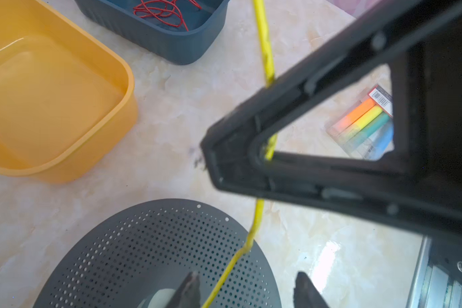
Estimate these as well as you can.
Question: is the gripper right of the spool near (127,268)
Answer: Yes

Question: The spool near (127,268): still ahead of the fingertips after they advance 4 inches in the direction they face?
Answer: No

